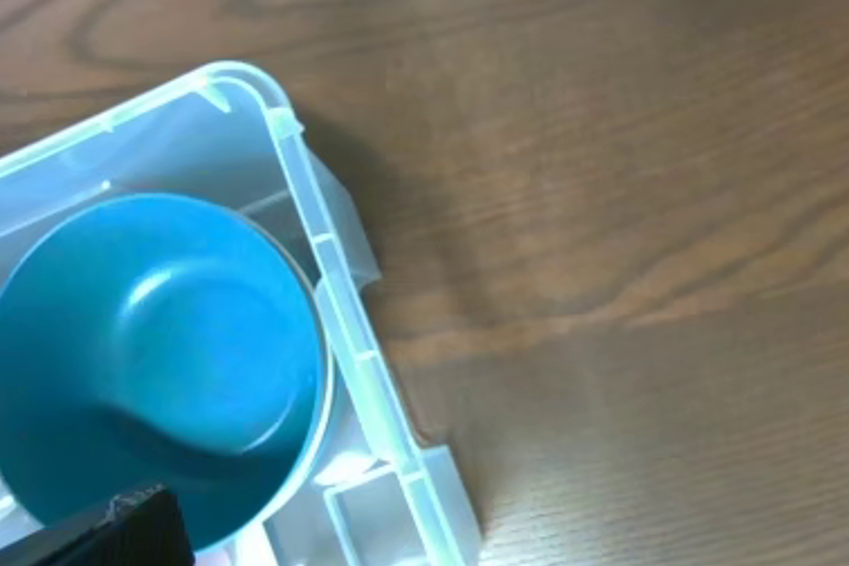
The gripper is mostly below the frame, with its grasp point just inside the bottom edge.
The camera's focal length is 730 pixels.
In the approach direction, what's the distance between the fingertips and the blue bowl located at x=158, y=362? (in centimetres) roughly 26.8 centimetres
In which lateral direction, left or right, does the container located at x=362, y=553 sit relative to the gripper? left
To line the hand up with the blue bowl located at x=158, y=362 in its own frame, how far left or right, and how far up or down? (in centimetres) left 20.1 centimetres / down 13.2 centimetres
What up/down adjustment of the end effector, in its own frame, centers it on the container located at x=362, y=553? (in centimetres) down 23.8 centimetres
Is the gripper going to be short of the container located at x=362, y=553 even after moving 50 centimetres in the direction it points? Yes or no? no
